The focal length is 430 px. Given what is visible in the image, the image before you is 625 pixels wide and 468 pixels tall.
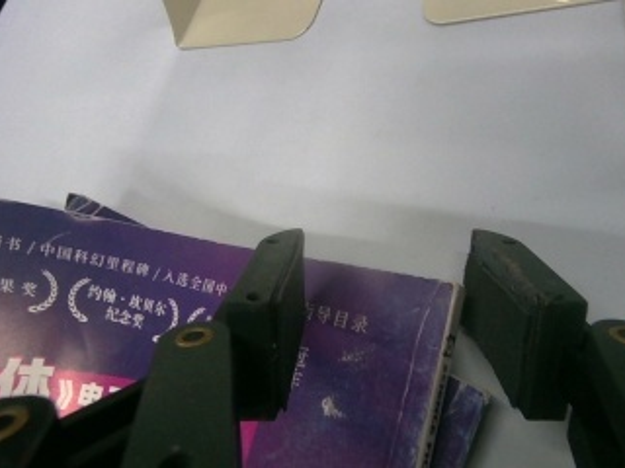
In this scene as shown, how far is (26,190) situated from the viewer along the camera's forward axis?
0.844ft

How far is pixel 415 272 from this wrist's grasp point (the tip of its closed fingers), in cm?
1.1

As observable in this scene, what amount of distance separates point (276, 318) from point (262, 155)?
3.98 inches

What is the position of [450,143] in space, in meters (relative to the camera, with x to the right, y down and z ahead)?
(0.041, -0.027, 0.122)

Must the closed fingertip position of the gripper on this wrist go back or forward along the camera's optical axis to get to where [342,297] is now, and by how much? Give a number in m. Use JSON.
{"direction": "back", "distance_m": 0.018}

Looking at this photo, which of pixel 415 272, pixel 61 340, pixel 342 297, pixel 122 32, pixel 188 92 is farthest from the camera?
pixel 122 32

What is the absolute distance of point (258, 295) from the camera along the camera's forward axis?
0.07 m

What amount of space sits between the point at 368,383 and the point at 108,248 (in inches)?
3.82

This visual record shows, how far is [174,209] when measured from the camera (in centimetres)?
17.9

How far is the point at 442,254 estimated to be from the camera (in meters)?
0.11

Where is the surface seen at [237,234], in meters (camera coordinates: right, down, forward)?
(-0.026, 0.000, 0.155)

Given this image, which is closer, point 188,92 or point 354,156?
point 354,156

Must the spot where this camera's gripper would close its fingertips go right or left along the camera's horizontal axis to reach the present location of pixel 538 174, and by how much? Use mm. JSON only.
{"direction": "right", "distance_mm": 40}

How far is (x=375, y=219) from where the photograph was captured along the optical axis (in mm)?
127

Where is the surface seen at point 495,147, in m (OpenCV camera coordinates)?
(0.051, -0.024, 0.114)

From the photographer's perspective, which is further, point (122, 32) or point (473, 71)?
point (122, 32)

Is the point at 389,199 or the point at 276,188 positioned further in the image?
the point at 276,188

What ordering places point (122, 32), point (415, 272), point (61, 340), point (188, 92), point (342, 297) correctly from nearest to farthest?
1. point (342, 297)
2. point (415, 272)
3. point (61, 340)
4. point (188, 92)
5. point (122, 32)

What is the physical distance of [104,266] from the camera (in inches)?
5.47

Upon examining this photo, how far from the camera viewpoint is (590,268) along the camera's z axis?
3.61 inches

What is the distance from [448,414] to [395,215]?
0.06m

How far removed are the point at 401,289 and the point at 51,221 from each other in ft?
0.39

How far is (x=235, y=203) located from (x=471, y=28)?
101 mm

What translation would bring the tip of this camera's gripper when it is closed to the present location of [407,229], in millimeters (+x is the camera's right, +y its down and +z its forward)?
(9, -8, 9)

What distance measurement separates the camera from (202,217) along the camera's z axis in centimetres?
16.8

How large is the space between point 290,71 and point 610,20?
0.11 metres

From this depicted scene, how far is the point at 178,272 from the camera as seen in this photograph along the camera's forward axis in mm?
119
